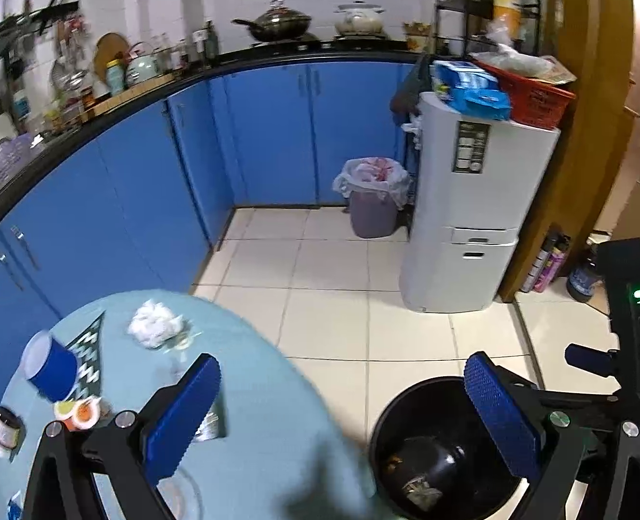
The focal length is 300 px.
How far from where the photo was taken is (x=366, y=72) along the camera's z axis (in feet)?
3.400

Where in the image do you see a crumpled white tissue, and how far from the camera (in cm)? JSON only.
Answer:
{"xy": [154, 323], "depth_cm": 27.5}

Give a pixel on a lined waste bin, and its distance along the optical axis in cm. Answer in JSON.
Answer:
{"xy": [374, 197], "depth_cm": 118.3}

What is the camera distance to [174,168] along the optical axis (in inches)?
38.58

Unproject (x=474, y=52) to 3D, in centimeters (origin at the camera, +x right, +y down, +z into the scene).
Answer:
(42.1, -60.1, 60.5)

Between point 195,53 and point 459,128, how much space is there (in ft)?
4.759

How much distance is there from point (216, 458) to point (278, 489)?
5.9cm

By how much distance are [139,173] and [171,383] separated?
0.793m

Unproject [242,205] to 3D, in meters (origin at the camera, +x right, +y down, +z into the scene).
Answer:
(-0.425, -0.301, 1.578)

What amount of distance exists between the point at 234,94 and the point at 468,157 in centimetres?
104.1

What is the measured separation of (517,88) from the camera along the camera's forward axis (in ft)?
1.507

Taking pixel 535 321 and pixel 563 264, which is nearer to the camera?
pixel 535 321

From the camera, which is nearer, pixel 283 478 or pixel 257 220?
pixel 283 478

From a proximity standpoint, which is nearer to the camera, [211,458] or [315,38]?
[211,458]

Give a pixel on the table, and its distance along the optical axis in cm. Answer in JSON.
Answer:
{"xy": [255, 448], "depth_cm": 20.3}

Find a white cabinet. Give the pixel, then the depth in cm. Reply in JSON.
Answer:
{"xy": [468, 221], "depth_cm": 74.2}

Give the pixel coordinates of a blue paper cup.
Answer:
[48, 366]

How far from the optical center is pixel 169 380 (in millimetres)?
254

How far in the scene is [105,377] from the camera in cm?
25.5

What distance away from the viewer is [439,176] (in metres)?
0.683

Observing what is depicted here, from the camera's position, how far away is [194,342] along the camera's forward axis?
0.937ft

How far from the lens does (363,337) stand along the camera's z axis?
0.961 meters
